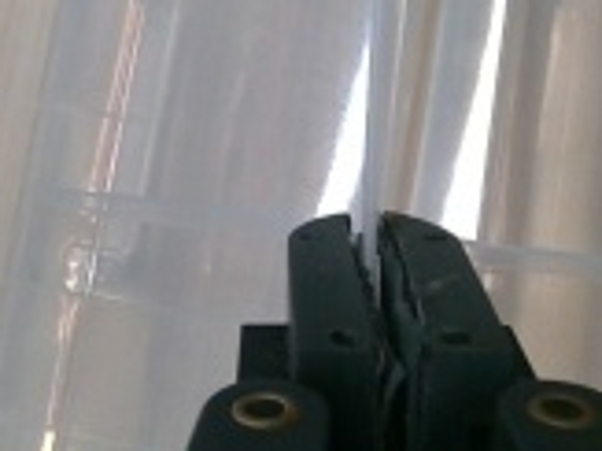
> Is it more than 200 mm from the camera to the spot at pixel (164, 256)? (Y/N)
Y
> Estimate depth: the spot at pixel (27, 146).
Close to 35.6 cm.
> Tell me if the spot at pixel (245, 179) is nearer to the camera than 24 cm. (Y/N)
N
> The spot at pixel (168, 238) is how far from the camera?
It's 32.6 cm away.
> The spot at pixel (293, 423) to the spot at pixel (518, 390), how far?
That's roughly 2.2 cm.
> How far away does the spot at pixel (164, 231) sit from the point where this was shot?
I'd estimate 32.8 cm.
